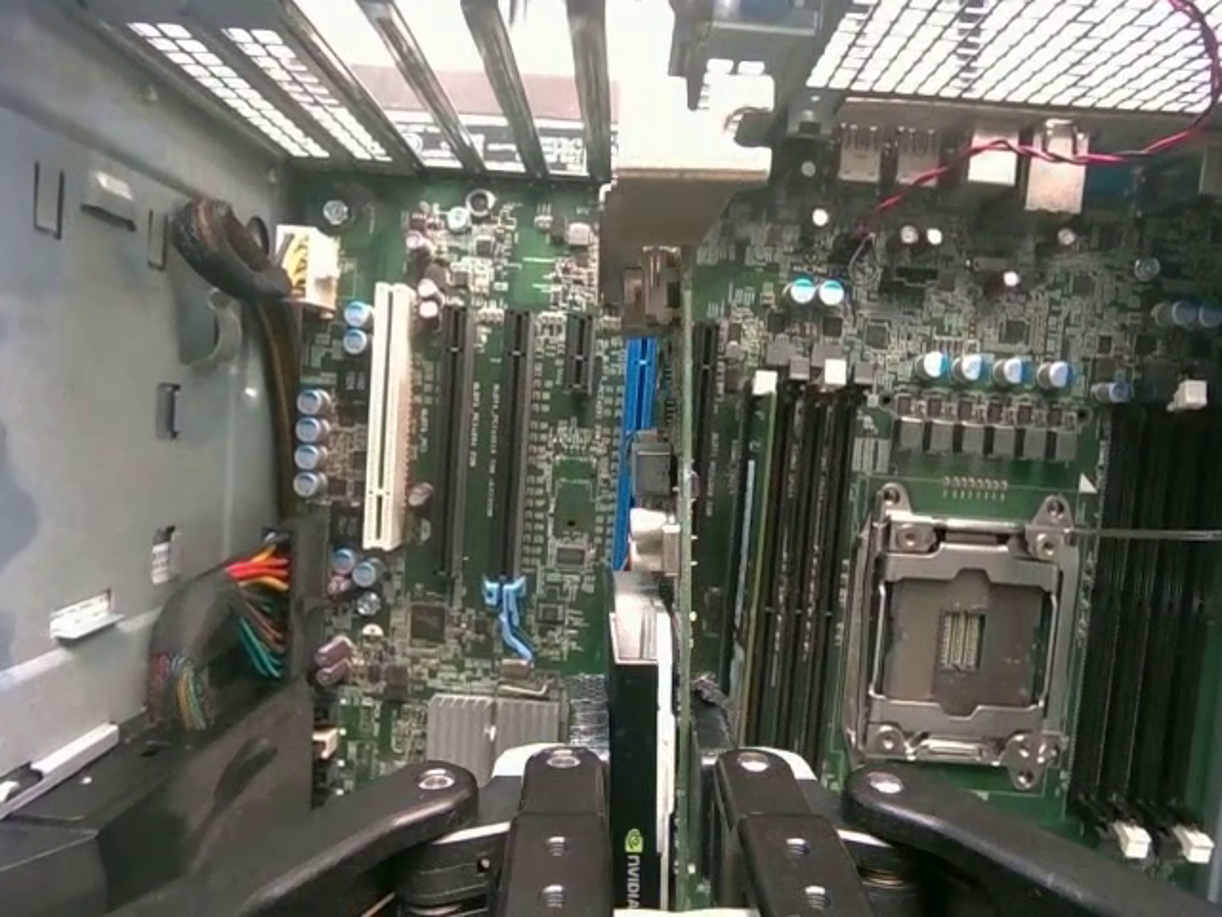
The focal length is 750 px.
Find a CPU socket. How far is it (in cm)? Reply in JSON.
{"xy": [961, 602], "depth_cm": 25.3}
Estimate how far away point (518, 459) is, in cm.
25.3
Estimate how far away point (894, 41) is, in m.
0.18
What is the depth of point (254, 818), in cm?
20.2
